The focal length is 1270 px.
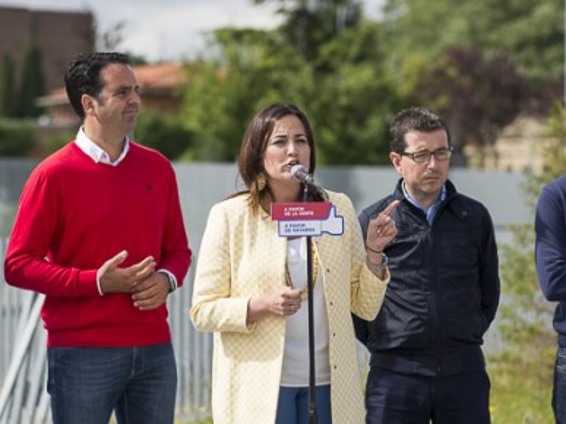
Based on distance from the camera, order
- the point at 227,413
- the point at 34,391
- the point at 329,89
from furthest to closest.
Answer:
the point at 329,89
the point at 34,391
the point at 227,413

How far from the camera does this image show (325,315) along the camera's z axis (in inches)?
200

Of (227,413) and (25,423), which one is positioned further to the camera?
(25,423)

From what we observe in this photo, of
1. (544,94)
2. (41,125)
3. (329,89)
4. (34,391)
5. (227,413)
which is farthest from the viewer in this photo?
(41,125)

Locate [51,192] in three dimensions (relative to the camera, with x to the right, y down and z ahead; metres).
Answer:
(-0.93, -0.08, 5.07)

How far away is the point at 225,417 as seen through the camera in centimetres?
506

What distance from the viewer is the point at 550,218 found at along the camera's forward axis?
18.4 ft

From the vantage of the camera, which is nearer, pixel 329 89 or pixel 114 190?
pixel 114 190

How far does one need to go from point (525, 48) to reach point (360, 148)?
30.9m

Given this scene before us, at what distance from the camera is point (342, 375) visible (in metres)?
5.03

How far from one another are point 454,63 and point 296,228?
49.5 m

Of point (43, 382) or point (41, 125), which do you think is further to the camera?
point (41, 125)

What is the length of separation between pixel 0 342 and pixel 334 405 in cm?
665

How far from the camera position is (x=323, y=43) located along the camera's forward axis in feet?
132

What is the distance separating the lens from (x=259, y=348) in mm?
4992

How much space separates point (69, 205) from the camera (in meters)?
5.08

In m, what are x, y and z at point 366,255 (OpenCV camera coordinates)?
(0.34, 0.18, 5.19)

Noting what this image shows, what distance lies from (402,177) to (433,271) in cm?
46

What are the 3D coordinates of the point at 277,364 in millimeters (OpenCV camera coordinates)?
(-23, 596, 4934)

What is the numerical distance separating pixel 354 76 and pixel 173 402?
32763 mm

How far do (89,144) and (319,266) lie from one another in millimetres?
1065

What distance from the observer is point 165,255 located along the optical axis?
5.41 m

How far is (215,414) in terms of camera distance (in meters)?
5.11
